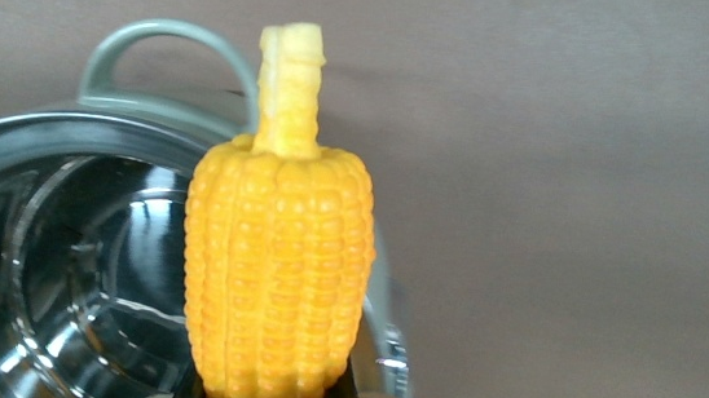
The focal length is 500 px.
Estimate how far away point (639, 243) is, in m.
0.293
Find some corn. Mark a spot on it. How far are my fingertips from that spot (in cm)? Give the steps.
Where the fingertips would meet: pixel (273, 367), depth ≈ 16.4 cm
Corn: pixel (280, 262), depth ≈ 10.9 cm
Forward = object depth - fingertip depth = 10.9 - 16.4 = -5.5 cm
Right of the fingertips ≈ 0.5 cm
Down from the fingertips ≈ -4.3 cm
Total distance = √(forward² + right² + down²) = √((-5.5)² + 0.5² + (-4.3)²) = 7.0 cm
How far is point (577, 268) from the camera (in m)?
0.299
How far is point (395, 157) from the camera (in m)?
0.294
